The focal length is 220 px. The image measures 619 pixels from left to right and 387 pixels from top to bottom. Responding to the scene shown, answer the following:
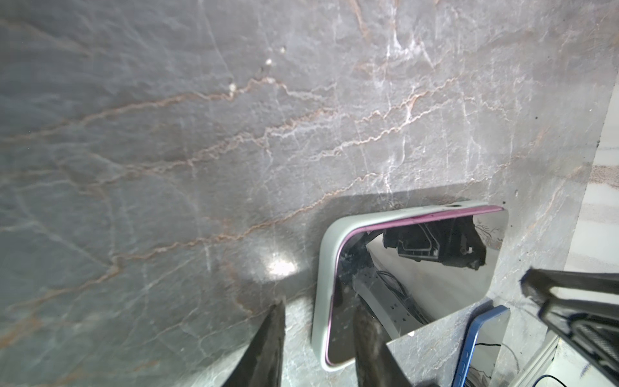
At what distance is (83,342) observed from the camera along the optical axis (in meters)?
0.07

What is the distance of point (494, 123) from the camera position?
162mm

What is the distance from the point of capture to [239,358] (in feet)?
0.30

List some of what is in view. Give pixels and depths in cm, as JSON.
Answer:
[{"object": "pale phone case", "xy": [323, 268], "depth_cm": 10.0}]

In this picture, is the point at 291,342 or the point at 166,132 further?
the point at 291,342

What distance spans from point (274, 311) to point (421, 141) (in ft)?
0.37

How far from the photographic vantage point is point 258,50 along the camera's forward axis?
0.241 feet

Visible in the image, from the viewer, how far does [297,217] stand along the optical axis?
93 millimetres

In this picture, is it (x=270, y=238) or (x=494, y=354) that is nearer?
(x=270, y=238)

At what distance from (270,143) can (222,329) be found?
71 mm

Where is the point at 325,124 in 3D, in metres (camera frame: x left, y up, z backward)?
(-0.004, 0.026, -0.092)

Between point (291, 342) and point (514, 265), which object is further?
point (514, 265)

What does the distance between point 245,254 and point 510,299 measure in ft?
1.08

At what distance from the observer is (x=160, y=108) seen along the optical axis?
63mm

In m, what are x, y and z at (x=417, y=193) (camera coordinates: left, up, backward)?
(-0.061, -0.001, -0.132)

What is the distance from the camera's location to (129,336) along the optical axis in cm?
7.1

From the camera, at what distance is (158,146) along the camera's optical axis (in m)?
0.07
